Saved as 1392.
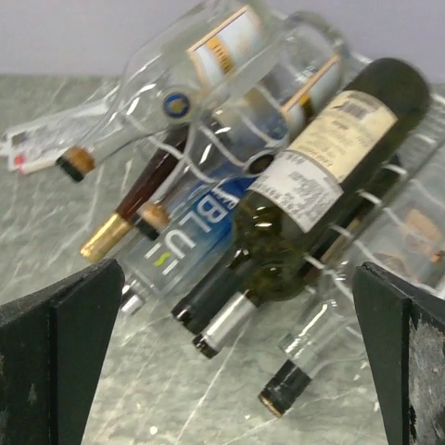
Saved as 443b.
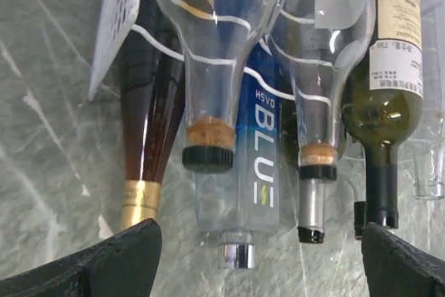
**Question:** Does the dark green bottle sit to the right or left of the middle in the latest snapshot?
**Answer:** right

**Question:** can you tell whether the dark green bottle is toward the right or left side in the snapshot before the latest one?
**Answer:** right

